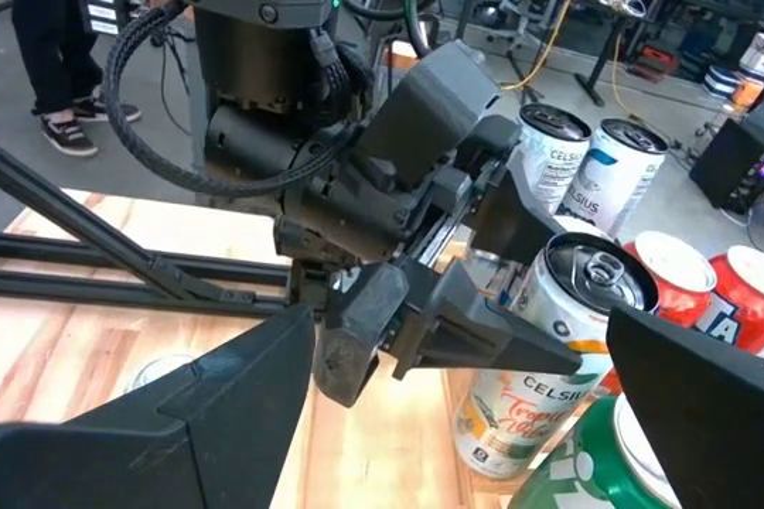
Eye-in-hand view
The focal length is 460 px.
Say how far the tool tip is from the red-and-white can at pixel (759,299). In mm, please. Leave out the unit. 272
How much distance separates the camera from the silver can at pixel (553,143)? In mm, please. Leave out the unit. 310
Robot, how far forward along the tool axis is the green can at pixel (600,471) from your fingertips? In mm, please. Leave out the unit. 48
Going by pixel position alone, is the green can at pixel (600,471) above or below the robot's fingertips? below
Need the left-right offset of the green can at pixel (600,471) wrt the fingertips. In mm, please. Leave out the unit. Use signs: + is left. -59
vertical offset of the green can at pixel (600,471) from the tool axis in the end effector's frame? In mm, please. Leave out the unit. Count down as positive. 95
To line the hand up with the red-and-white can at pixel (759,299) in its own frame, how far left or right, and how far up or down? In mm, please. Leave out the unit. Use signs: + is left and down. [-200, 76]
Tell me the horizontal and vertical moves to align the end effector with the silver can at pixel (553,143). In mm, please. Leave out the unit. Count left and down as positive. [-72, -14]
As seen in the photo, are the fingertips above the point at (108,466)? yes
